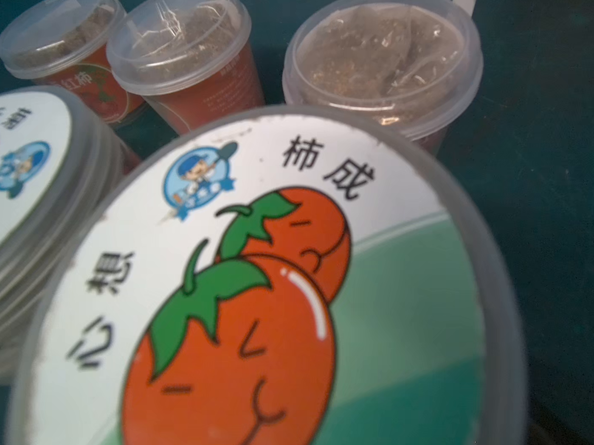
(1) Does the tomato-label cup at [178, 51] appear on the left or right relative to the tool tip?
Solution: Left.
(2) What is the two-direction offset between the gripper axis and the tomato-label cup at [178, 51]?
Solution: Left 7 centimeters and up 9 centimeters.
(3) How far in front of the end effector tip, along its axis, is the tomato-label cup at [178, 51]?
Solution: About 10 centimeters.
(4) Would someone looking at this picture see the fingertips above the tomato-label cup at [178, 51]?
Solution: No.
